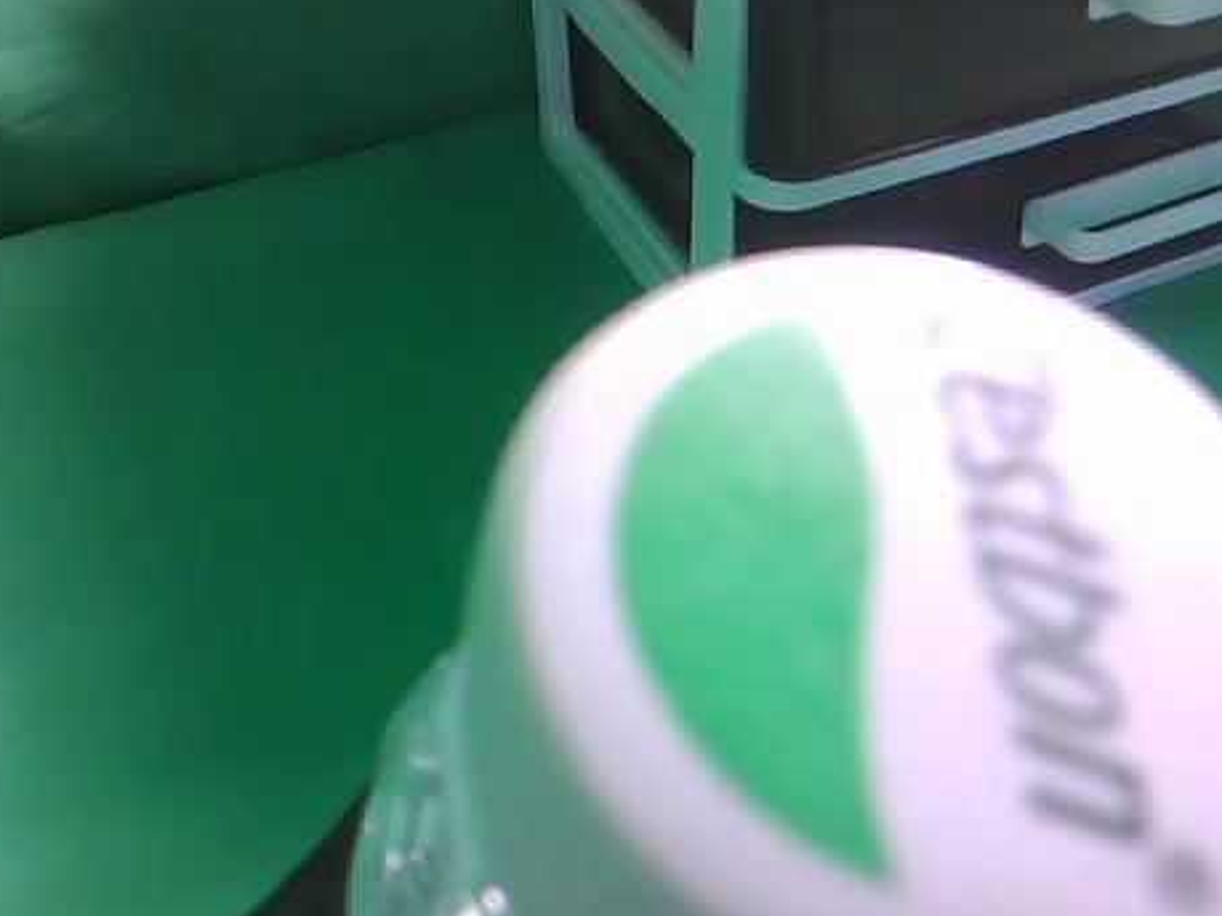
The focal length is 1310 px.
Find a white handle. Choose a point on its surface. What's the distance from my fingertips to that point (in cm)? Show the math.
Where the fingertips would meet: pixel (665, 842), depth ≈ 12.0 cm
White handle: pixel (1076, 222), depth ≈ 49.3 cm
Forward = object depth - fingertip depth = 49.3 - 12.0 = 37.3 cm
Right of the fingertips ≈ 16.1 cm
Down from the fingertips ≈ -13.5 cm
Straight-line distance = sqrt(forward^2 + right^2 + down^2) = sqrt(37.3^2 + 16.1^2 + (-13.5)^2) = 42.8 cm
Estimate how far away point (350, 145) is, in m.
0.631
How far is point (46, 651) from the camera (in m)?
0.442
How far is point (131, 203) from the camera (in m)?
0.605
